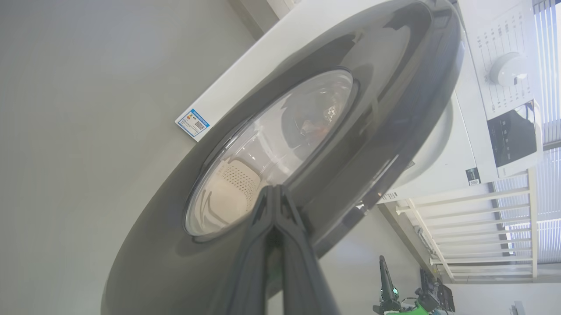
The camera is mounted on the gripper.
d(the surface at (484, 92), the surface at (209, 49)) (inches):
35.5
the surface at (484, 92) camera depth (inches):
14.9
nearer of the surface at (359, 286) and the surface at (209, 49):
surface at (209, 49)
